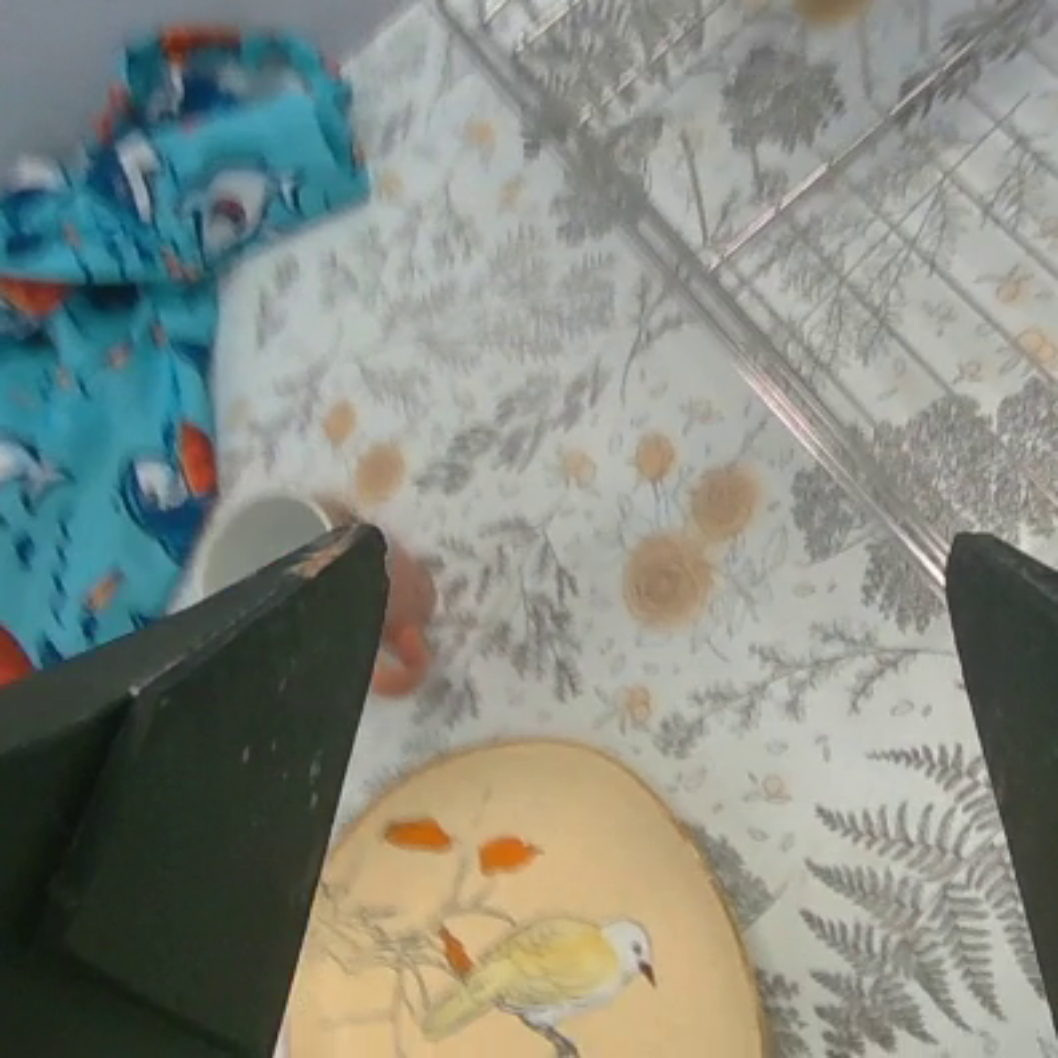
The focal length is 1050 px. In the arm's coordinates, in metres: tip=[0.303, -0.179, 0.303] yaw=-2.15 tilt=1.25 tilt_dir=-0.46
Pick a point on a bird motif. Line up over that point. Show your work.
Bird motif: pixel (562, 965)
Spot straight below the gripper: (915, 714)
Offset right in the picture ≈ -0.141 m
Offset up in the picture ≈ -0.093 m
Picture right, in the arm's axes = (cos(yaw), sin(yaw)) = (cos(-2.15), sin(-2.15)) = (-0.547, -0.837)
Picture up, in the arm's axes = (-sin(yaw), cos(yaw)) = (0.837, -0.547)
Move = offset right · picture right + offset up · picture up = -0.141 · (-0.547, -0.837) + (-0.093) · (0.837, -0.547) = (-0.001, 0.169) m
New position = tip + move = (0.303, -0.179) + (-0.001, 0.169) = (0.302, -0.010) m
Distance to move = √((-0.001)² + 0.169²) = 0.169 m
Already lined up (within 0.02 m)? 0.169 ≥ 0.02, so no
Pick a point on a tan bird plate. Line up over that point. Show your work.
Tan bird plate: pixel (519, 904)
Spot straight below the gripper: (915, 714)
Offset right in the picture ≈ -0.161 m
Offset up in the picture ≈ -0.070 m
Picture right, in the arm's axes = (cos(yaw), sin(yaw)) = (cos(-2.15), sin(-2.15)) = (-0.547, -0.837)
Picture up, in the arm's axes = (-sin(yaw), cos(yaw)) = (0.837, -0.547)
Move = offset right · picture right + offset up · picture up = -0.161 · (-0.547, -0.837) + (-0.070) · (0.837, -0.547) = (0.029, 0.173) m
New position = tip + move = (0.303, -0.179) + (0.029, 0.173) = (0.332, -0.006) m
Distance to move = √(0.029² + 0.173²) = 0.175 m
Already lined up (within 0.02 m)? 0.175 ≥ 0.02, so no
